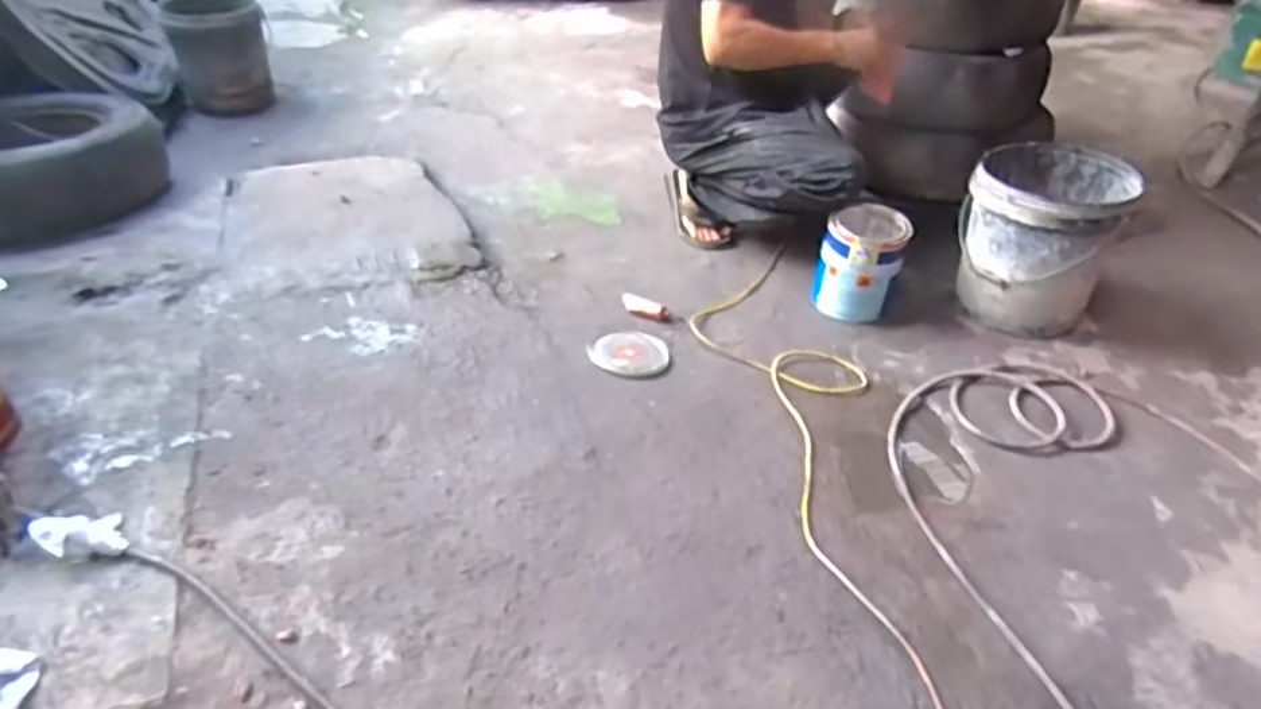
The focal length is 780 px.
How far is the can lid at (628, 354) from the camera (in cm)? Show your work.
Edges: (586, 353), (670, 353)
Actual size ≈ 16.2 cm
Size in the image = 670 − 586 = 84 px
Distance from the camera = focal length × actual size ÷ size in the image = 780 × 16.2 ÷ 84 = 150.4 cm
